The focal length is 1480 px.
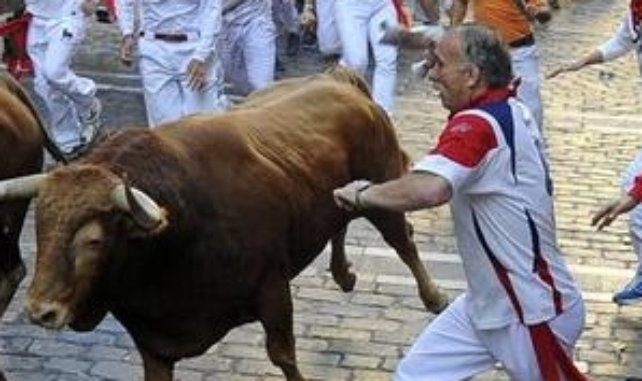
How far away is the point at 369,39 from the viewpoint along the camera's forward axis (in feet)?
39.7

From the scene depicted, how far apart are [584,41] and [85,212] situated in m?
12.1

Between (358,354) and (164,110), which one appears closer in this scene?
(358,354)

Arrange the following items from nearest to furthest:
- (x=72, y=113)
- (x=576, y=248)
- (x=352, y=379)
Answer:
(x=352, y=379)
(x=576, y=248)
(x=72, y=113)

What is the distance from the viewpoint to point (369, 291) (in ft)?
28.2

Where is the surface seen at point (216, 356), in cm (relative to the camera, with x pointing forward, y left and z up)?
(765, 53, -85)

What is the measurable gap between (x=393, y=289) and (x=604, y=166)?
3437 mm

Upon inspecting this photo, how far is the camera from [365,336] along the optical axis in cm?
790

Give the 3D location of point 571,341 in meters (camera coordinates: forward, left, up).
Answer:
(5.57, -0.95, -0.57)

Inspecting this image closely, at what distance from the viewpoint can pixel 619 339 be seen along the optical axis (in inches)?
310

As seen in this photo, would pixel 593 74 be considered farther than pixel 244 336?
Yes

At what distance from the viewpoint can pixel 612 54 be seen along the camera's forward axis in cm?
893

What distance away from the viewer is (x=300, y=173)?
271 inches

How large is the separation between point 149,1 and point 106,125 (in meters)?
2.54

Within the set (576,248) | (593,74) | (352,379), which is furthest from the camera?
(593,74)

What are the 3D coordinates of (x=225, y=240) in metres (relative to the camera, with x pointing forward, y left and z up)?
(6.30, 0.40, -0.21)

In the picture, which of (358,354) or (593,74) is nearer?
(358,354)

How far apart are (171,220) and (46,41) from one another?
18.0ft

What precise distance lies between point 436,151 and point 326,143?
198 cm

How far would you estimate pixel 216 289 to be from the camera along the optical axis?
6.31 m

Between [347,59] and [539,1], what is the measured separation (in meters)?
1.98

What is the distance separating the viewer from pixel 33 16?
36.9ft

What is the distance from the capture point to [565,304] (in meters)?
5.50
